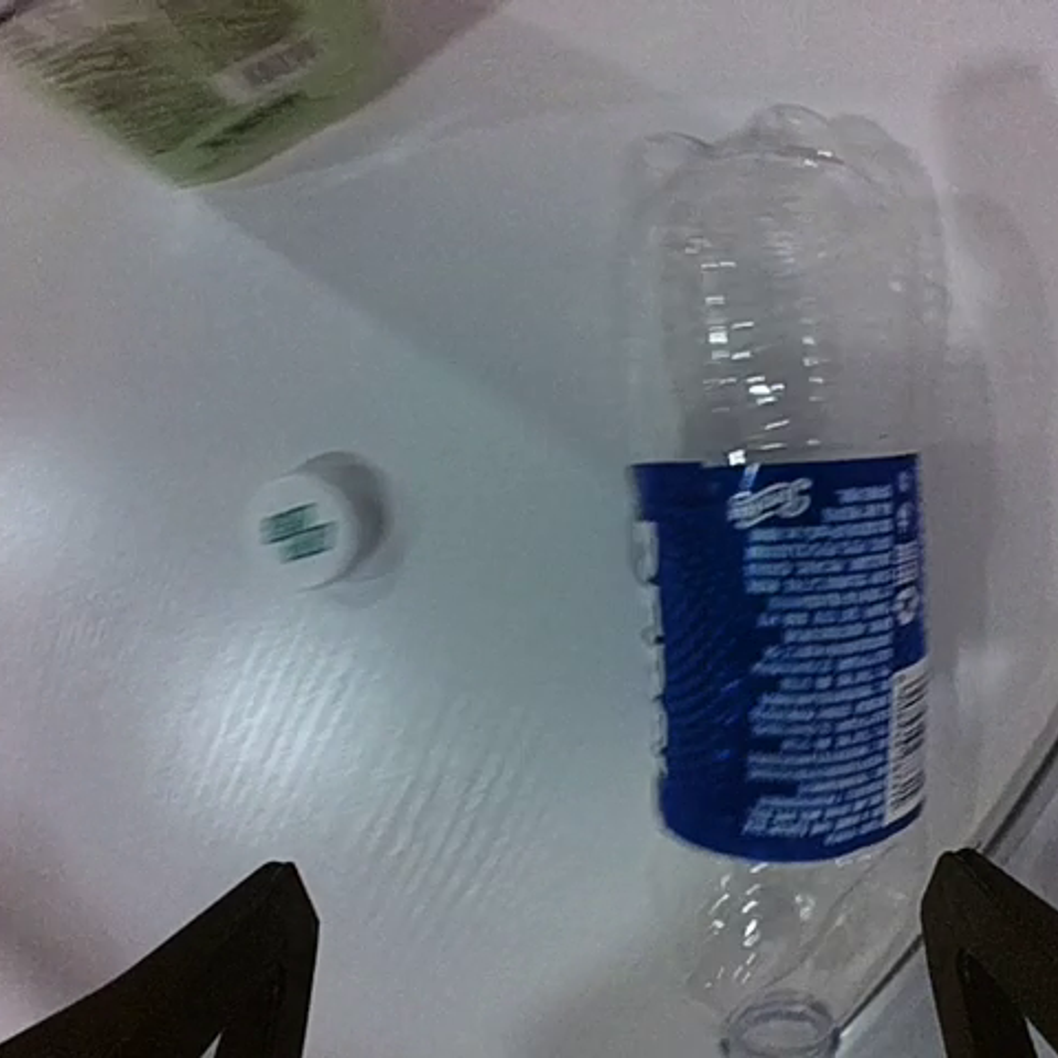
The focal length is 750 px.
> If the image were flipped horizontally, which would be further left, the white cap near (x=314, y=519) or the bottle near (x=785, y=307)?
The bottle
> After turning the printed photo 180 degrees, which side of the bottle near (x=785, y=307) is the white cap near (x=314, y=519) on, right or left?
Right
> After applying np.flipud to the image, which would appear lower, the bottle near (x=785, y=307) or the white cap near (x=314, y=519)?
The bottle
